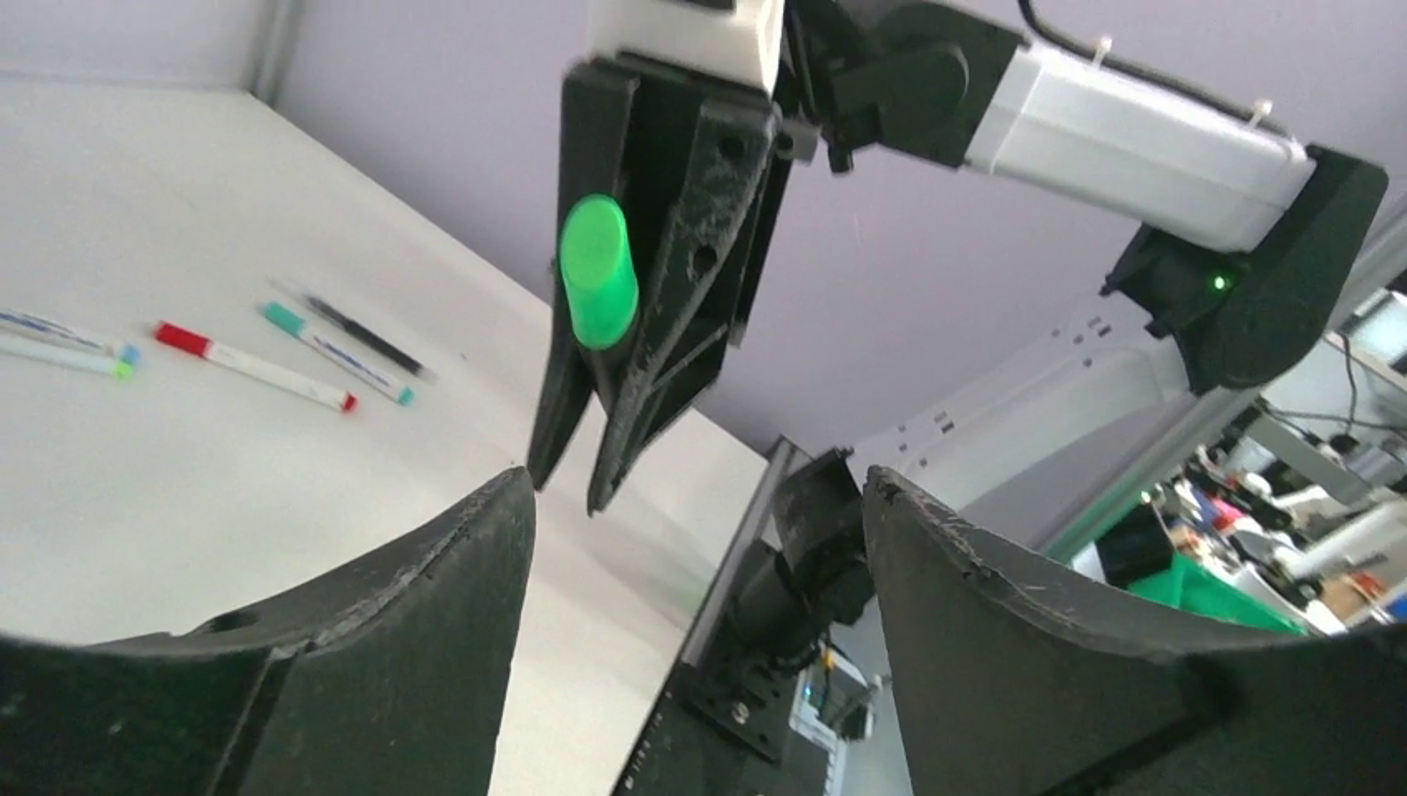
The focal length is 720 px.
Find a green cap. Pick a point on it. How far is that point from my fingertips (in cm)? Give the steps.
Where the fingertips would meet: at (699, 485), depth ≈ 14.9 cm
Green cap: at (593, 257), depth ≈ 16.9 cm
Ahead = object depth - fingertip depth = 16.9 - 14.9 = 2.0 cm
Right of the fingertips ≈ -2.6 cm
Down from the fingertips ≈ -5.2 cm
Straight-line distance = √(ahead² + right² + down²) = √(2.0² + (-2.6)² + (-5.2)²) = 6.1 cm
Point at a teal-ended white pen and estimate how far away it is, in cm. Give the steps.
Location: (286, 319)
Edge pixels: (265, 305), (411, 401)
Apparent span = √((411 - 265)² + (401 - 305)²) = 175 px
Actual span ≈ 12.6 cm
Distance = focal length × actual span / apparent span = 720 × 12.6 / 175 = 51.8 cm
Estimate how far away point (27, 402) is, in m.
0.370
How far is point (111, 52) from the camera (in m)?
0.651
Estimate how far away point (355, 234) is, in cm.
66.7
